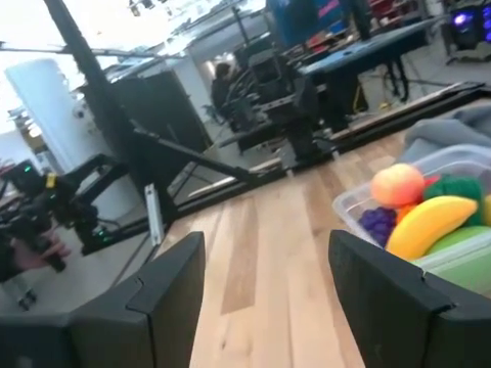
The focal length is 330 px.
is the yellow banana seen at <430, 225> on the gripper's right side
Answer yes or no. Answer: yes
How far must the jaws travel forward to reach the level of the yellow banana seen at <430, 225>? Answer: approximately 0.162m
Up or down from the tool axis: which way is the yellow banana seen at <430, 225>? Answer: down
